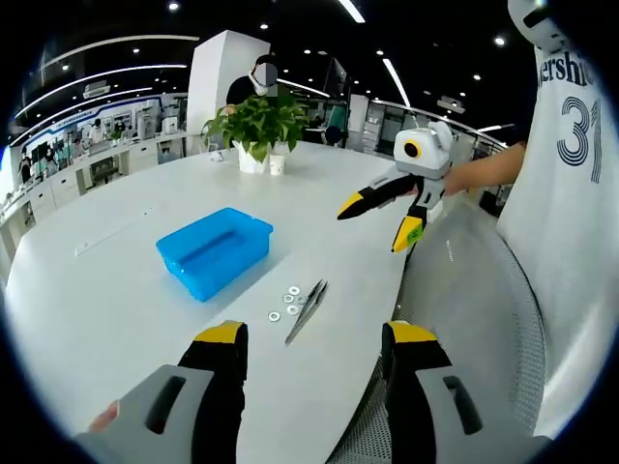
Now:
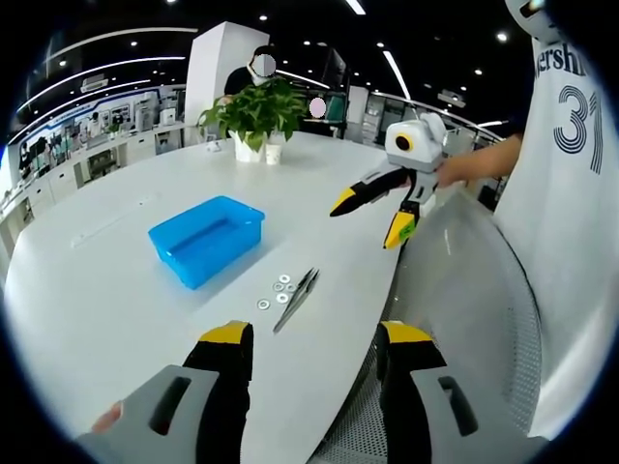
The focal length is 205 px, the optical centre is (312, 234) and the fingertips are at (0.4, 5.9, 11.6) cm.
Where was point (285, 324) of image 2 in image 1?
[296, 335]
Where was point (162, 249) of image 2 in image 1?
[169, 261]
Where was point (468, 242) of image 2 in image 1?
[472, 249]
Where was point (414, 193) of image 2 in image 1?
[422, 199]
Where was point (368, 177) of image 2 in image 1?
[375, 182]
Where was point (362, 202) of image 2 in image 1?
[369, 207]
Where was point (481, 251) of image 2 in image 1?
[484, 259]
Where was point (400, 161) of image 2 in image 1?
[408, 168]
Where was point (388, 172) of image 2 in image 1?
[396, 178]
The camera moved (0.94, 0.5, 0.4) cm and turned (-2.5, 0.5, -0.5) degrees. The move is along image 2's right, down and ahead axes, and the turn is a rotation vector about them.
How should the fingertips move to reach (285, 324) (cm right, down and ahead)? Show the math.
In image 1: (296, 335)
Lens distortion: small
Without the rotation = (296, 335) rotated by (2.5, -0.5, 0.5) degrees = (294, 324)
Parallax in x = 294 - 285 = 9 px, too small to triangulate
Depth: about 22.6 cm
Right of the camera: about -3.2 cm
Down from the camera: about 10.8 cm
From the fingertips = (right, down, depth) - fingertips = (-3.2, 10.8, 22.6) - (0.4, 5.9, 11.6) = (-3.6, 4.9, 11.0) cm
Between the fingers? no
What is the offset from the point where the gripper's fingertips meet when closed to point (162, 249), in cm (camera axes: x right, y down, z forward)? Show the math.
In image 1: (169, 261)
Lens distortion: too large to triangulate
Depth: about 22.1 cm
Right of the camera: about -20.3 cm
Down from the camera: about 2.1 cm
From the fingertips = (right, down, depth) - fingertips = (-20.3, 2.1, 22.1) - (0.4, 5.9, 11.6) = (-20.7, -3.8, 10.5) cm
Between the fingers? no
